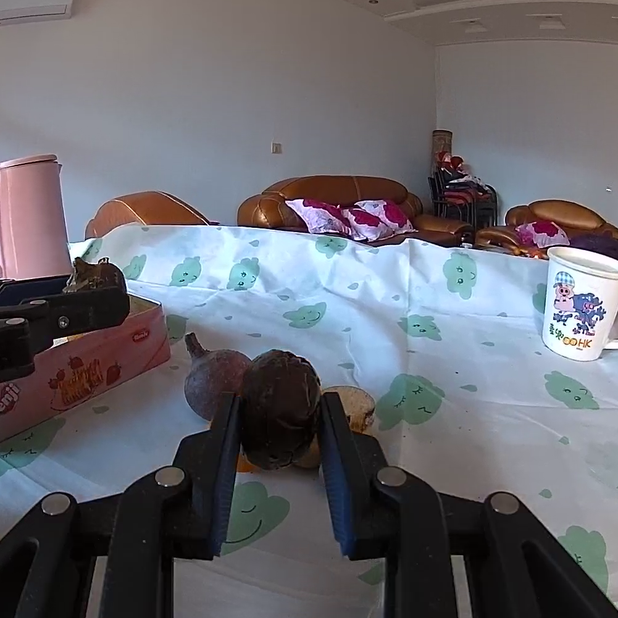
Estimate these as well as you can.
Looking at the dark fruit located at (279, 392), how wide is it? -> approx. 24mm
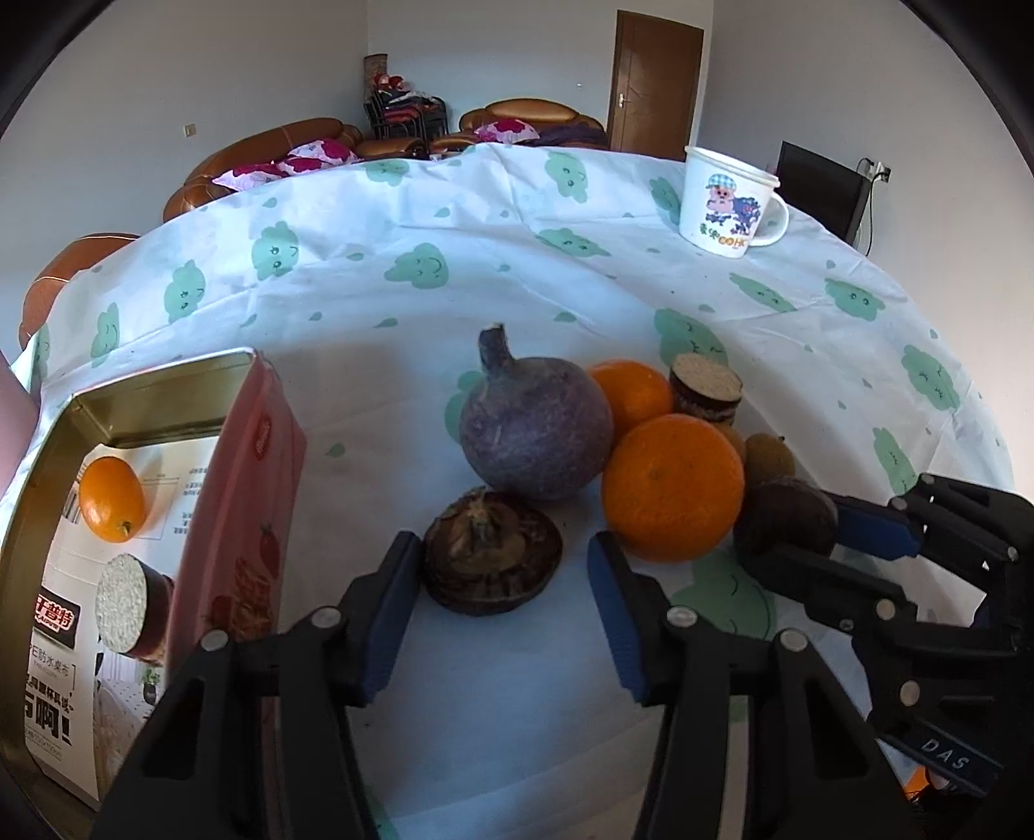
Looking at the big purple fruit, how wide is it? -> approx. 46mm
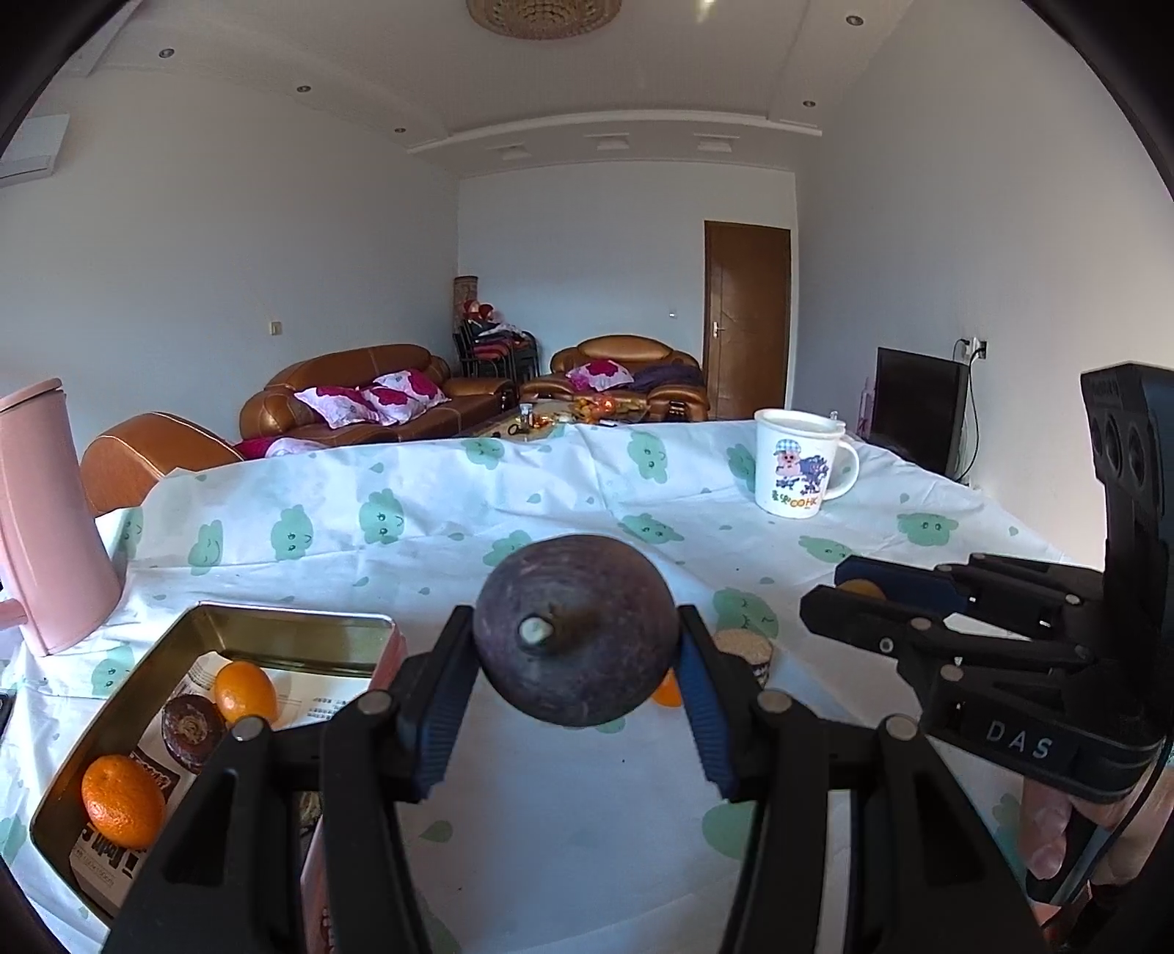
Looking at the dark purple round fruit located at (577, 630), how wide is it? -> approx. 46mm
